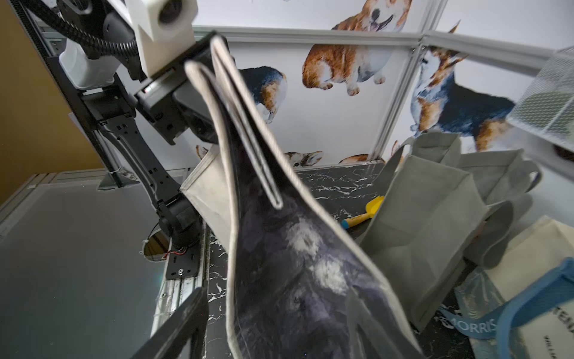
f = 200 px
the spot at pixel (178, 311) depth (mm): 82
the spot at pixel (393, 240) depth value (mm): 433
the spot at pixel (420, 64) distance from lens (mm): 661
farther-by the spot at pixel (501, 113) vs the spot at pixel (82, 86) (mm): 164
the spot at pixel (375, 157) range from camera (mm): 885
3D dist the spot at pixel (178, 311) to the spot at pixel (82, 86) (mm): 407
